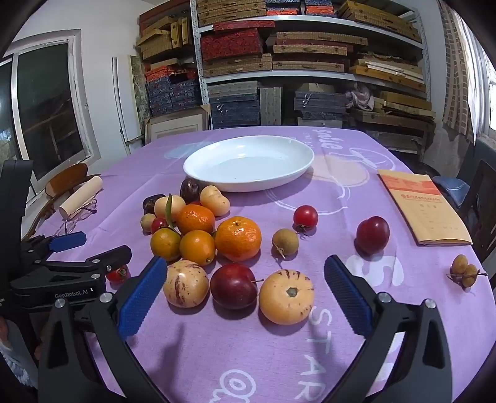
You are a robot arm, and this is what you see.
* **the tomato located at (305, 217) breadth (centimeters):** 3
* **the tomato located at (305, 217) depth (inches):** 8
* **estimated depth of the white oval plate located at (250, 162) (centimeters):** 40
